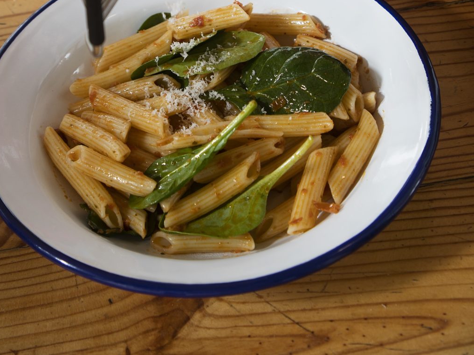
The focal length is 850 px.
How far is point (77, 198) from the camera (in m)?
0.441
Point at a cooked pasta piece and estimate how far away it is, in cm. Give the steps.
Pixel: (291, 123)
Edges: (226, 119), (332, 125)
Apparent size = sqrt((332 - 226)^2 + (125 - 119)^2) = 106 px
True size: about 5.4 cm
Distance = focal length * true size / apparent size = 850 * 5.4 / 106 = 43.3 cm
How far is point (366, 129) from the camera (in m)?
0.424
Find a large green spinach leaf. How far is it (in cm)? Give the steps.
Pixel: (243, 206)
Edges: (202, 235), (311, 143)
Apparent size = sqrt((311 - 202)^2 + (235 - 143)^2) = 143 px
True size: about 6.9 cm
Distance = focal length * true size / apparent size = 850 * 6.9 / 143 = 41.0 cm
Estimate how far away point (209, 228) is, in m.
0.410
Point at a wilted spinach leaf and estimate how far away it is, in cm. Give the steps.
Pixel: (292, 81)
Edges: (217, 90), (350, 78)
Apparent size = sqrt((350 - 217)^2 + (90 - 78)^2) = 134 px
True size: about 7.0 cm
Distance = focal length * true size / apparent size = 850 * 7.0 / 134 = 44.4 cm
